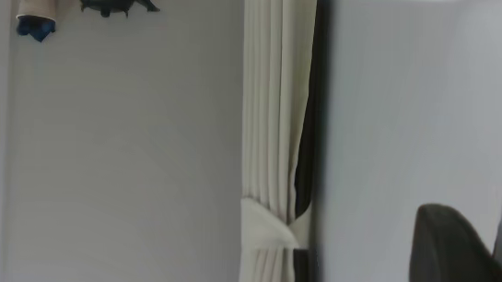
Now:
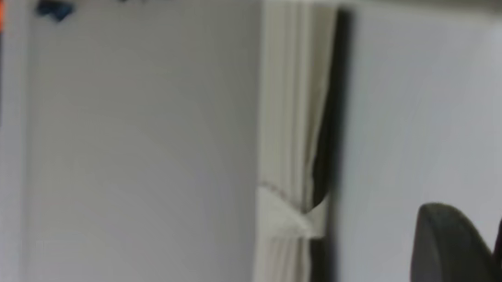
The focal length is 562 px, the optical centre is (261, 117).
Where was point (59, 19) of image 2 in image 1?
[41, 38]
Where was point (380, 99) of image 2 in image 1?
[359, 102]
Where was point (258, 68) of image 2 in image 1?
[239, 83]
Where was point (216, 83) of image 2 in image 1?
[198, 98]
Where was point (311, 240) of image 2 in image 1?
[296, 251]
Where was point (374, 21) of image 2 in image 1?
[351, 29]
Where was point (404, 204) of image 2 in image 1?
[386, 201]
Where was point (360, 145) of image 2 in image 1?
[341, 150]
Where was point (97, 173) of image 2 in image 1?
[79, 191]
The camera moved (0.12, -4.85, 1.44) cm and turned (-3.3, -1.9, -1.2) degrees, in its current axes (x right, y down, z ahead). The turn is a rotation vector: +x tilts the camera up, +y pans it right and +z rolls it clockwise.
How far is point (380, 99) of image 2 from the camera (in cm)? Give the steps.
Same point in image 1: (359, 102)
Lens distortion: small
Corrected for the turn = (359, 102) rotated by (3.3, 1.9, 1.2) degrees = (379, 72)
Parallax in y = 72 − 99 = -27 px
Pixels from centre = 72 − 117 = -45 px
Depth = (focal length × move down − pixels from centre × move ahead) ÷ parallax = (562 × (-4.85) − (-45) × 1.44) ÷ (-27) = (-2725.7 − (-64.8)) ÷ (-27) = -2660.9 ÷ (-27) = 98.6 cm
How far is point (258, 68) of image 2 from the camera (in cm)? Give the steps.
Same point in image 1: (239, 83)
Lens distortion: small
Corrected for the turn = (239, 83) rotated by (3.3, 1.9, 1.2) degrees = (259, 50)
Parallax in y = 50 − 68 = -18 px
Pixels from centre = 50 − 117 = -67 px
Depth = (focal length × move down − pixels from centre × move ahead) ÷ parallax = (562 × (-4.85) − (-67) × 1.44) ÷ (-18) = (-2725.7 − (-96.48)) ÷ (-18) = -2629.22 ÷ (-18) = 146.1 cm
